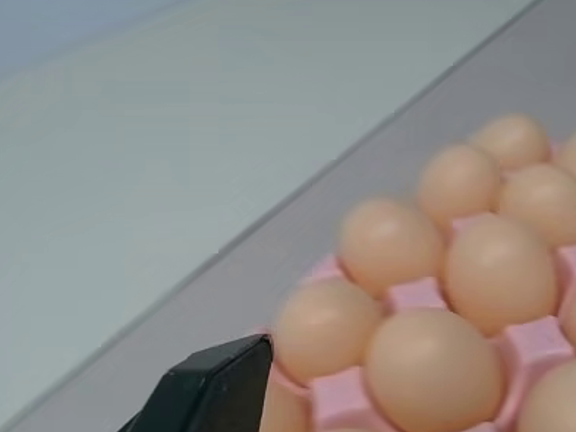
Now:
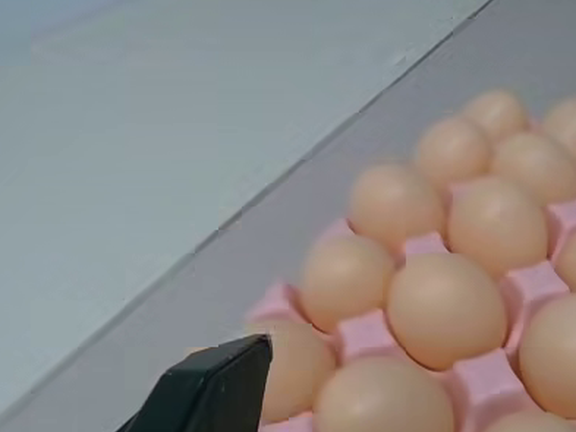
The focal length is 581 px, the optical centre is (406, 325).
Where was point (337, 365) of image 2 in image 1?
[306, 431]
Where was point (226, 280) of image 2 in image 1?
[211, 314]
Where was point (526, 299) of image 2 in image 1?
[524, 362]
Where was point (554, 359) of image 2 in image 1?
out of view
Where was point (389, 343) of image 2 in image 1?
[365, 406]
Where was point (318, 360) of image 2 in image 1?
[288, 421]
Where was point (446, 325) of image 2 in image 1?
[429, 391]
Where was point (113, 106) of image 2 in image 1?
[124, 121]
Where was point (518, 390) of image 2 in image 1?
out of view
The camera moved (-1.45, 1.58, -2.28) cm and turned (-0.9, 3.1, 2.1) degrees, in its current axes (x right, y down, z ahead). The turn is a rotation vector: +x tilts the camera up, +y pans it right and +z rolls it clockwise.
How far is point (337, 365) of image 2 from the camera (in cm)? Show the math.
Match in image 1: (306, 431)
Lens distortion: small
With the camera's turn undone = (306, 431) rotated by (0.9, -3.1, -2.1) degrees = (277, 427)
Parallax in y = 427 - 365 = 62 px
Pixels from centre = 427 - 325 = 102 px
Depth = (focal length × move down - pixels from centre × move ahead) / parallax = (581 × 1.58 - 102 × (-2.28)) / 62 = (917.98 - (-232.56)) / 62 = 1150.54 / 62 = 18.6 cm
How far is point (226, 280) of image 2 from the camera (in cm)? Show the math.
Match in image 1: (211, 314)
Lens distortion: small
With the camera's turn undone = (211, 314) rotated by (0.9, -3.1, -2.1) degrees = (175, 312)
Parallax in x = 175 - 226 = -51 px
Pixels from centre = 175 - 406 = -231 px
Depth = (focal length × move right - pixels from centre × move ahead) / parallax = (581 × (-1.45) - (-231) × (-2.28)) / (-51) = (-842.45 - 526.68) / (-51) = -1369.13 / (-51) = 26.8 cm
